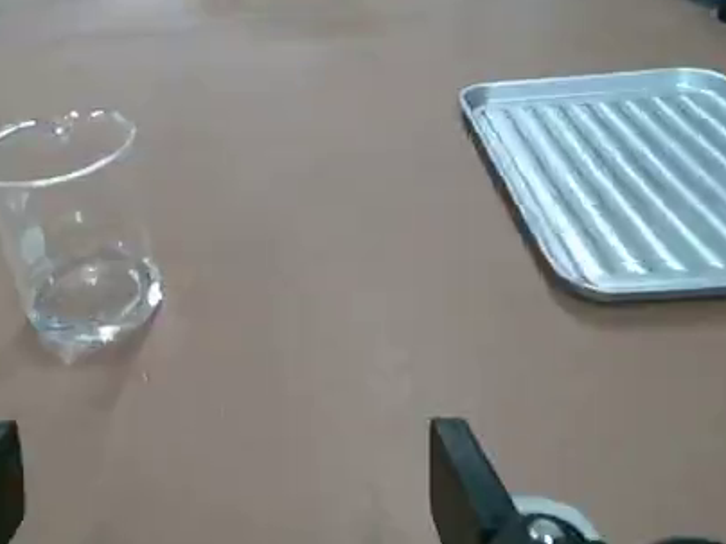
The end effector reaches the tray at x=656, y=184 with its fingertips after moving 24.0cm to the right, 2.1cm up and 26.6cm forward.
